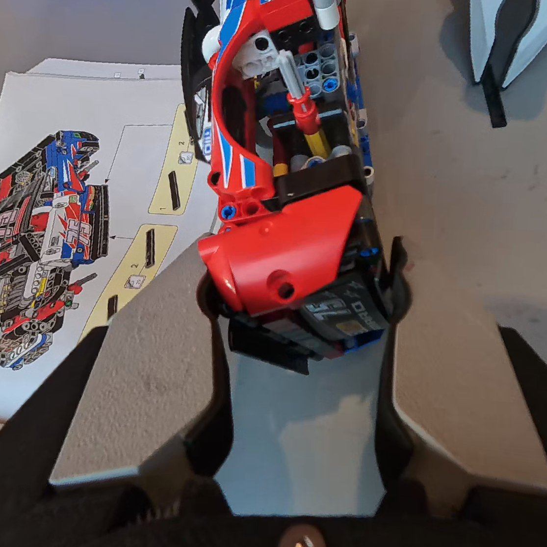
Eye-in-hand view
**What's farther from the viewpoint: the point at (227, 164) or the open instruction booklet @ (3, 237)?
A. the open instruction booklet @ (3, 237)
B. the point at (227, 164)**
A. the open instruction booklet @ (3, 237)

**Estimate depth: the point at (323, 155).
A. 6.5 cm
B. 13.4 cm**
B. 13.4 cm

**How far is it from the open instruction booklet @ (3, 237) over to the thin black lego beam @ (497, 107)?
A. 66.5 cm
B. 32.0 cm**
B. 32.0 cm

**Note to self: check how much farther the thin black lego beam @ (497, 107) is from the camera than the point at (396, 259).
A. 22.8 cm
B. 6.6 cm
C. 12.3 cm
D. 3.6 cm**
C. 12.3 cm

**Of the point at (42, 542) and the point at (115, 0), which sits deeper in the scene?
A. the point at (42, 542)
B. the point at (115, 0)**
B. the point at (115, 0)

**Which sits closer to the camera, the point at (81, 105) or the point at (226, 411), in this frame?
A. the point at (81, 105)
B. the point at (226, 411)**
B. the point at (226, 411)

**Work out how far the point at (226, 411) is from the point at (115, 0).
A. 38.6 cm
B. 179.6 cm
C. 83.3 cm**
A. 38.6 cm

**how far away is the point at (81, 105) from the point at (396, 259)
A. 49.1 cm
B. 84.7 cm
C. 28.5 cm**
C. 28.5 cm

